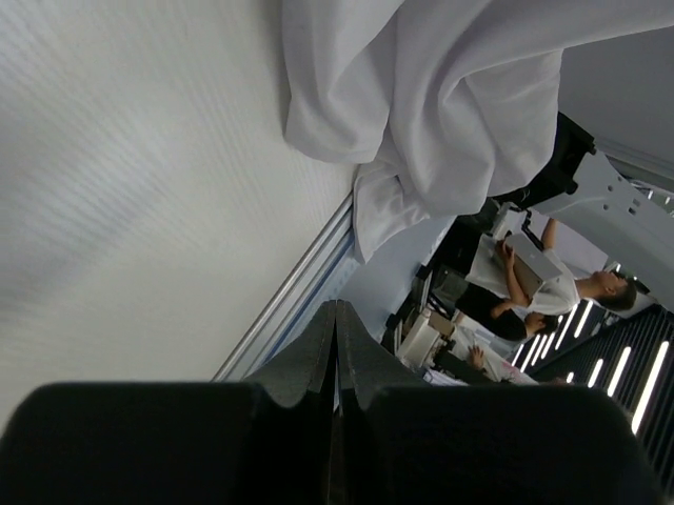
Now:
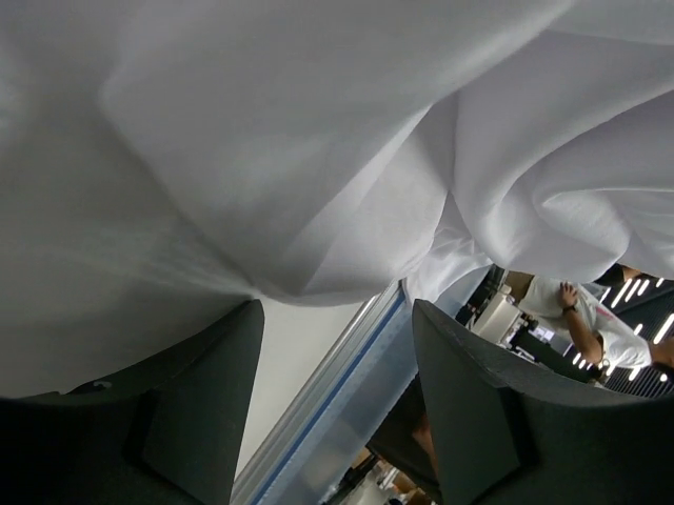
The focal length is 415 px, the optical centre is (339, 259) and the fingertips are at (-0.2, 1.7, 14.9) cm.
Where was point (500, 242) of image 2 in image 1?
[421, 164]
